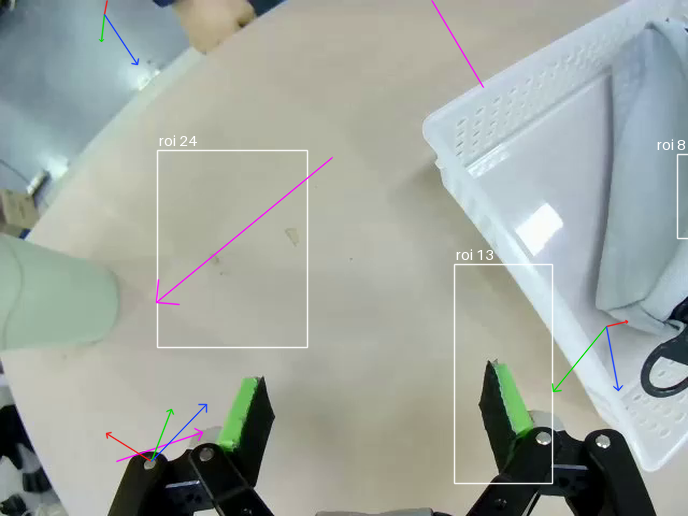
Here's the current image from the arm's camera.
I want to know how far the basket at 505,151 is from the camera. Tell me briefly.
241 millimeters or so.
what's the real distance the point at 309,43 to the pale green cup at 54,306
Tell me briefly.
Roughly 275 millimeters.
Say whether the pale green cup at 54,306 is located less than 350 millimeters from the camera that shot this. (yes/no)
Yes
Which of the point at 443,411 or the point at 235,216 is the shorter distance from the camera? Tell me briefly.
Closer: the point at 443,411
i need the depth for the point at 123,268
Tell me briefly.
Roughly 285 millimeters from the viewpoint.
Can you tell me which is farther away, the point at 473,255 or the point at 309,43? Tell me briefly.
The point at 309,43, it's more distant.
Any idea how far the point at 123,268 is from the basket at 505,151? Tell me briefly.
About 305 millimeters, straight-line.
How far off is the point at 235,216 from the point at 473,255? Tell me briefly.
Around 165 millimeters.
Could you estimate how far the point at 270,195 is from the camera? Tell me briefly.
The point at 270,195 sits about 268 millimeters away.
